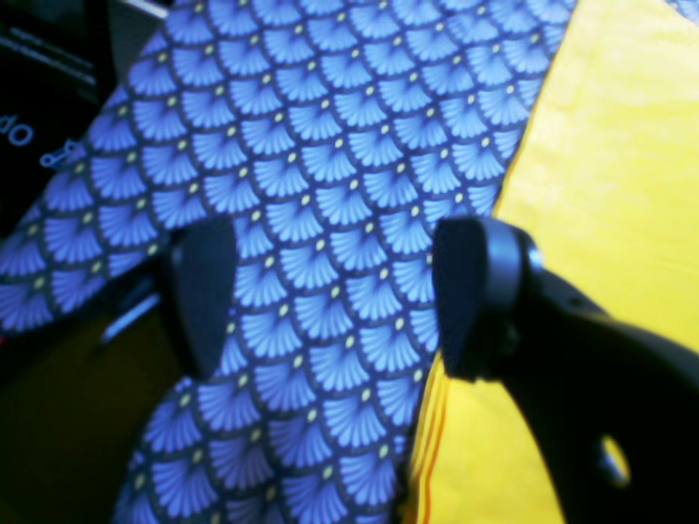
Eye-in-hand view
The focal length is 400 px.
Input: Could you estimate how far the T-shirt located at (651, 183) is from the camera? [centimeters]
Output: about 23 centimeters
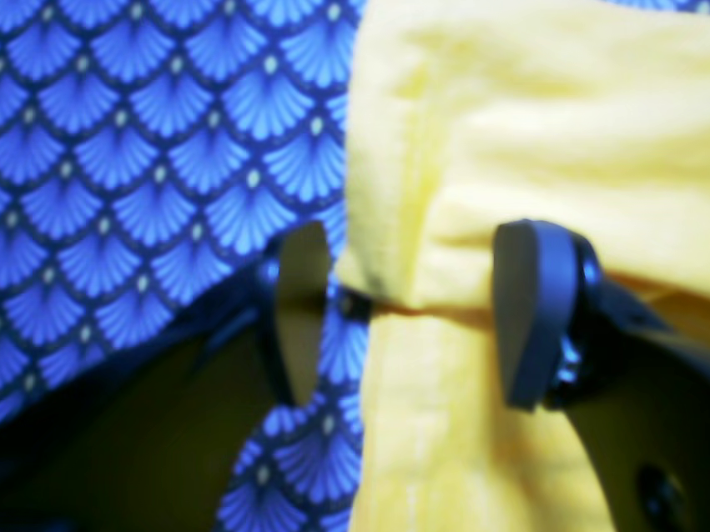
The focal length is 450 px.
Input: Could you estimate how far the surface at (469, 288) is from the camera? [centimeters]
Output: about 12 centimeters
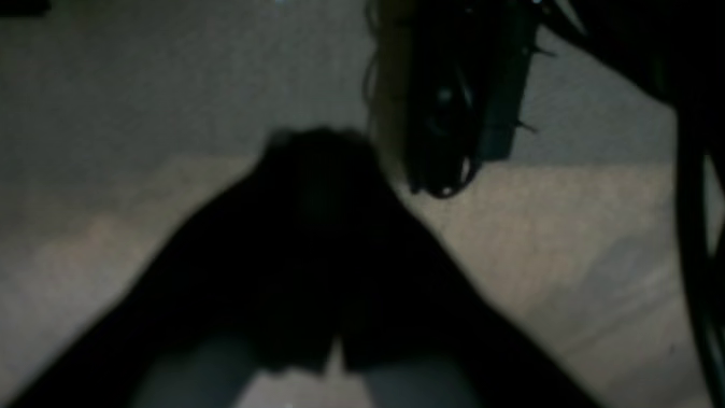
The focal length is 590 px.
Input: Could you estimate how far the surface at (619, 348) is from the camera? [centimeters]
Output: about 101 centimeters
